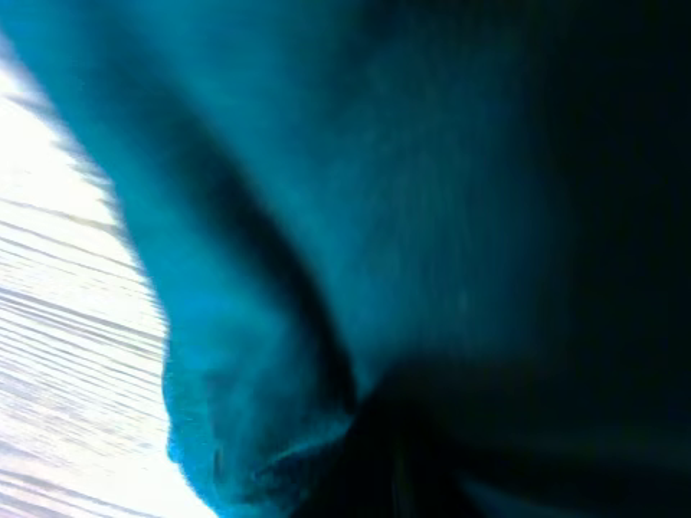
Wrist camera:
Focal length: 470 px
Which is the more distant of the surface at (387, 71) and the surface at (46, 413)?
The surface at (46, 413)

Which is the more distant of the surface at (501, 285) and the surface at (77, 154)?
The surface at (77, 154)

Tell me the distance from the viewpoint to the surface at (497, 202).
Approx. 9.2cm

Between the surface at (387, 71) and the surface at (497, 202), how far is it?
Approx. 3.3cm

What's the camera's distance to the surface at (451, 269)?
Approx. 10.0cm

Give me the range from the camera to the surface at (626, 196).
Approx. 8.4cm

